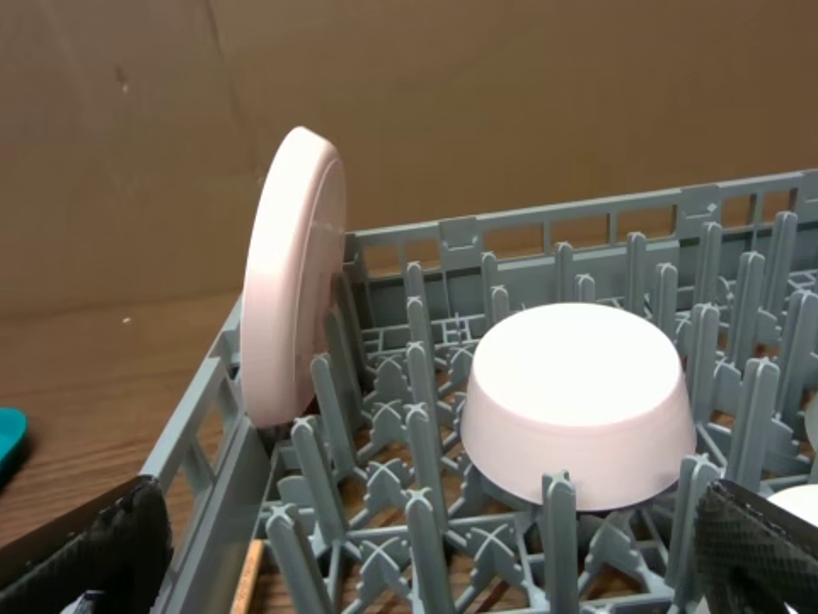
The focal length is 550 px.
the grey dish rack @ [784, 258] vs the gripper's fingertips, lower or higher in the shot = higher
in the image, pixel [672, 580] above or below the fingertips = below
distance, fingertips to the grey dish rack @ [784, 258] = 39.9 centimetres
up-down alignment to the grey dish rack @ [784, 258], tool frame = 6.2 centimetres down
